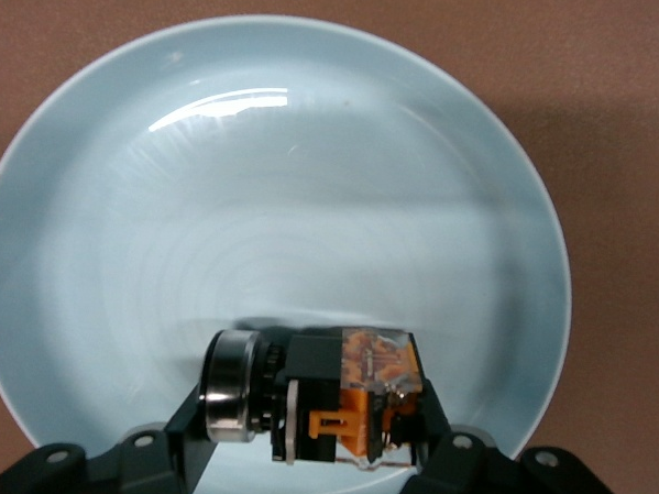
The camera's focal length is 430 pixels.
**Camera distance of the spot at (450, 256)? (in cm)**
Estimated at 14.0 cm.

**Estimate the camera's range to the spot at (396, 458). (in cm)**
Close to 12.7 cm.

**From the camera, how far is the orange switch at (354, 394)? (in cm)**
11.8 cm, roughly.

